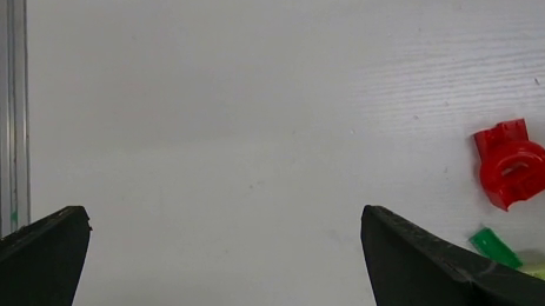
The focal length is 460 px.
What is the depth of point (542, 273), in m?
0.316
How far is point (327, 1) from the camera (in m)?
0.369
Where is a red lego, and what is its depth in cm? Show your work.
Location: (519, 170)
Edge pixels: (494, 125), (533, 195)
Apparent size = sqrt((533 - 494)^2 + (195 - 125)^2) = 80 px
Actual size ≈ 5.6 cm
Depth = focal length * actual size / apparent size = 460 * 5.6 / 80 = 32.2 cm
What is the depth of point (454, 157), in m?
0.346
